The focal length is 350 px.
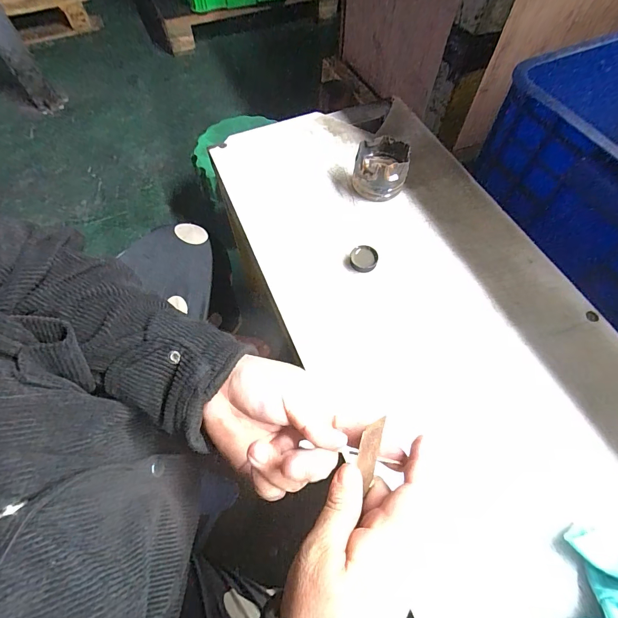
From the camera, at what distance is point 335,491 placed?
0.712ft

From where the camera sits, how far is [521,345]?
345 millimetres

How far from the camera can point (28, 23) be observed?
5.477 feet

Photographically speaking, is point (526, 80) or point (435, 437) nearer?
point (435, 437)

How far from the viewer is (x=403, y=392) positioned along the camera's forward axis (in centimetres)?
36.9

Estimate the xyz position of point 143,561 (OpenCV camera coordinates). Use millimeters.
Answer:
(-107, 163, 226)

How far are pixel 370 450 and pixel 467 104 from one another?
60.7 centimetres

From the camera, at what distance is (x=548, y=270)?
0.38 m

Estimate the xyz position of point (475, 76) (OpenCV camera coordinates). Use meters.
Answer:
(0.254, -0.355, 0.535)

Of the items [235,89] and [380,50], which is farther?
[235,89]

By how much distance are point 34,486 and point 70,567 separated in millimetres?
49

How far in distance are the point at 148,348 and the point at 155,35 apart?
2033 millimetres

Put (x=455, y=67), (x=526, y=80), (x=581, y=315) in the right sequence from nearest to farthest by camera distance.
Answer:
(x=581, y=315) → (x=526, y=80) → (x=455, y=67)

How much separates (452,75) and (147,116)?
1.39m

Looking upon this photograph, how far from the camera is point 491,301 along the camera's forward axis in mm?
369

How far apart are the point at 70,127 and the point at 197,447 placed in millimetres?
1627

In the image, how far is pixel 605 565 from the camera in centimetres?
24.2

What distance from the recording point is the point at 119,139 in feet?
4.55

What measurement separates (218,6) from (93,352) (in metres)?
1.85

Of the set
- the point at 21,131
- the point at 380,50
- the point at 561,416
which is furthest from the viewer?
the point at 21,131

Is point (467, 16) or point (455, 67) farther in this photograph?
point (455, 67)

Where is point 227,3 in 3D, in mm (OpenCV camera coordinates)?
(-364, -1357, 1554)

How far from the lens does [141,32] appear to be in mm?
1674
